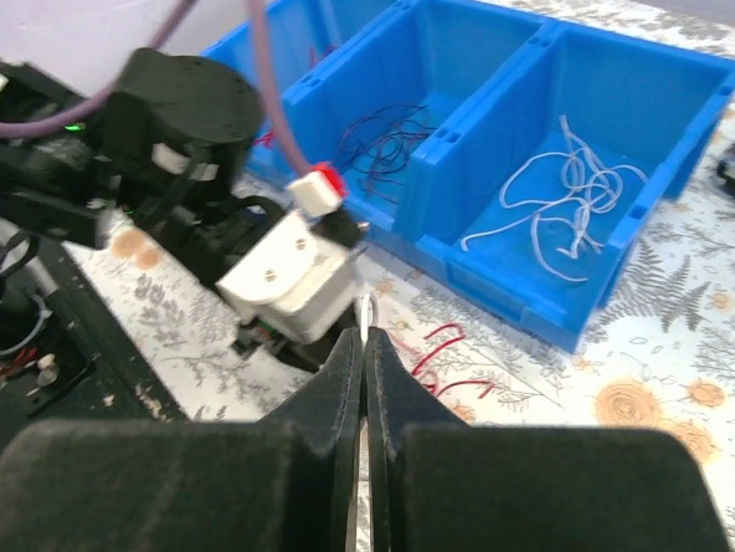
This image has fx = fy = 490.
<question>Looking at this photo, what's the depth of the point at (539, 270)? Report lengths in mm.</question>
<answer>416</answer>
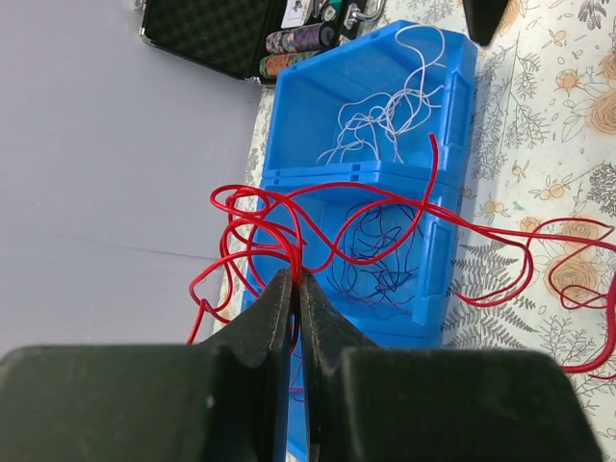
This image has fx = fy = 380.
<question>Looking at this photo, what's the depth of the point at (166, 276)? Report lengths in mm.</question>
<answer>725</answer>
